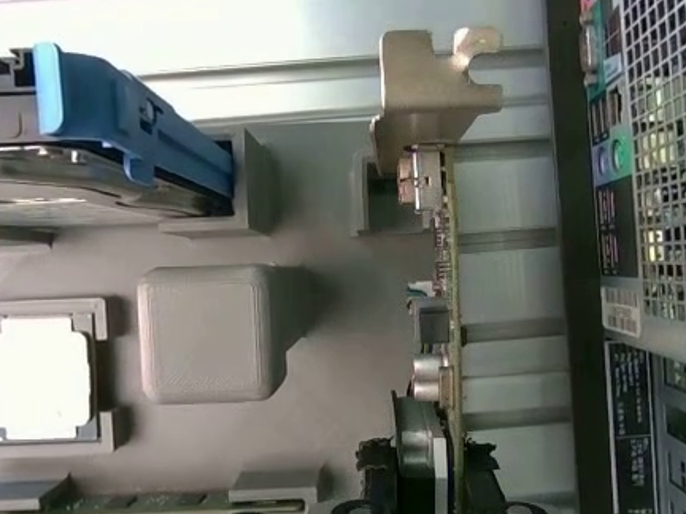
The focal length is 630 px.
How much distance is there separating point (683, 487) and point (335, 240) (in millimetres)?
170

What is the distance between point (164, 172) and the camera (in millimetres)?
164

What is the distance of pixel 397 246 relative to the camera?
268 millimetres

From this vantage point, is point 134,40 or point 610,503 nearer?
point 610,503

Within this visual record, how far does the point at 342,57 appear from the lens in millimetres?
274

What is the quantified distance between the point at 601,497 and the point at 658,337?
94 millimetres

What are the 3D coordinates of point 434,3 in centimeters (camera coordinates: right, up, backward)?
(4.0, 10.9, -27.1)

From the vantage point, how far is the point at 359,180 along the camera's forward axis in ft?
0.767

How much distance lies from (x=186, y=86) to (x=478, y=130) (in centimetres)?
12.8

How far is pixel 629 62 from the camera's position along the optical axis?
0.670 feet

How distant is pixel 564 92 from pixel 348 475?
183 mm

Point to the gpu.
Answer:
(435, 292)

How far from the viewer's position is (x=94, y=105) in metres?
0.120

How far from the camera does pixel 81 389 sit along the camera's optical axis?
0.261m

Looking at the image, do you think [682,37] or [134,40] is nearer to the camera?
[682,37]

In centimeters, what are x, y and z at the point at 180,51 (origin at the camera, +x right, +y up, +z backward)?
(-7.0, 8.9, -28.0)

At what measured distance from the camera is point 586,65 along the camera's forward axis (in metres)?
0.237

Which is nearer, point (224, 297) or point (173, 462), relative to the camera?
point (224, 297)
